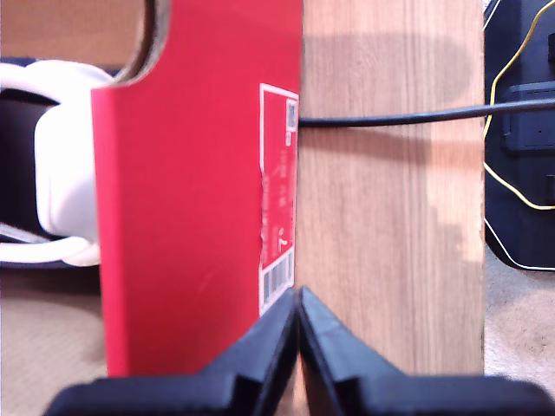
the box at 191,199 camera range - 4.0 in
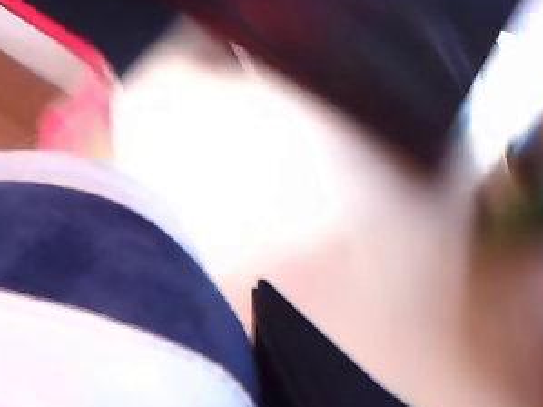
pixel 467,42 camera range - 13.3 in
